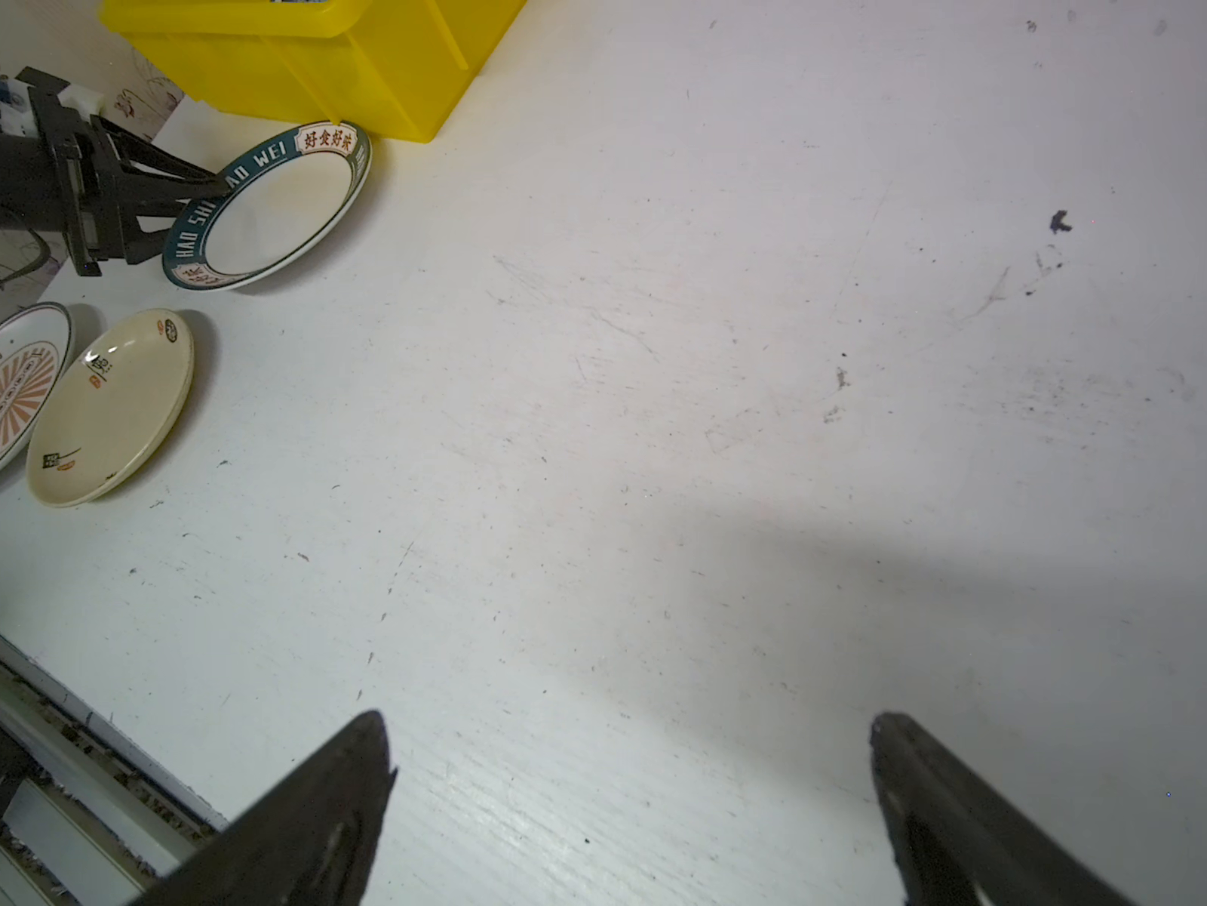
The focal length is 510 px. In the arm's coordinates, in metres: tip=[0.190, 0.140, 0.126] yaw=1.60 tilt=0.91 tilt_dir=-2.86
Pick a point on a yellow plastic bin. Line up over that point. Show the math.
Yellow plastic bin: at (377, 64)
Going straight down, the gripper lands at: (713, 707)
Offset right in the image ≈ -0.191 m
Offset up in the image ≈ 0.369 m
Image right, in the arm's axes = (cos(yaw), sin(yaw)) = (cos(1.60), sin(1.60)) = (-0.029, 1.000)
Image up, in the arm's axes = (-sin(yaw), cos(yaw)) = (-1.000, -0.029)
Move = offset right × image right + offset up × image up = -0.191 × (-0.029, 1.000) + 0.369 × (-1.000, -0.029) = (-0.363, -0.202) m
Target = tip + move = (0.190, 0.140) + (-0.363, -0.202) = (-0.173, -0.062) m
Distance to move = √((-0.363)² + (-0.202)²) = 0.415 m
Lined up already (within 0.02 m)? 0.415 ≥ 0.02, so no
